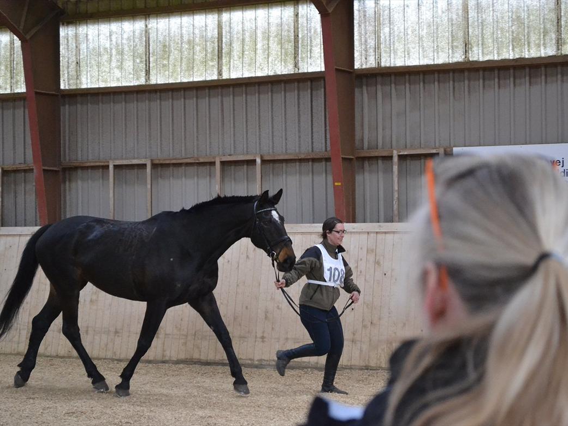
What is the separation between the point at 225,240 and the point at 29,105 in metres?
7.13

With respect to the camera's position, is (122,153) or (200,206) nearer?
(200,206)

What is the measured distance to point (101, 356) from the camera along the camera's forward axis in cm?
1008

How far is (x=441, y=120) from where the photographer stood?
1192 centimetres

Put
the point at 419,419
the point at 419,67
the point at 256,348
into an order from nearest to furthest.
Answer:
1. the point at 419,419
2. the point at 256,348
3. the point at 419,67

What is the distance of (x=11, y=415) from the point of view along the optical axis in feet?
20.9

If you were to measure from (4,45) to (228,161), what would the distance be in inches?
204

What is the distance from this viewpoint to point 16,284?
822cm

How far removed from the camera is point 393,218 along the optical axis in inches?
473

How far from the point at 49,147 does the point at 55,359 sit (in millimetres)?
4790

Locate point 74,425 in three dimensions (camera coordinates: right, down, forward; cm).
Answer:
(-177, 179, 601)

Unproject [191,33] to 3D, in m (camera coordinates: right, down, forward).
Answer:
(-1.70, -3.30, 13.06)

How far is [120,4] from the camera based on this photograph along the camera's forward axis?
528 inches

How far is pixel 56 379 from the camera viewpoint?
849 cm

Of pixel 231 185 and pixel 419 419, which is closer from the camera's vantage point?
pixel 419 419

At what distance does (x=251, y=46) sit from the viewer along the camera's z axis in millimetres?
12727

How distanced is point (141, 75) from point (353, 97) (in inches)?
163

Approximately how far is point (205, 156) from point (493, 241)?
1227cm

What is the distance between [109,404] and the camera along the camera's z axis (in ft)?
22.5

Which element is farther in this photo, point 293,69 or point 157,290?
point 293,69

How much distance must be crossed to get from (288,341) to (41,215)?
614 centimetres

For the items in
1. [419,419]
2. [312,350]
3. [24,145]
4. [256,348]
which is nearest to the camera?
[419,419]

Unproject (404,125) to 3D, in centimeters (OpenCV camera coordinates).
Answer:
(205, -148, 1209)
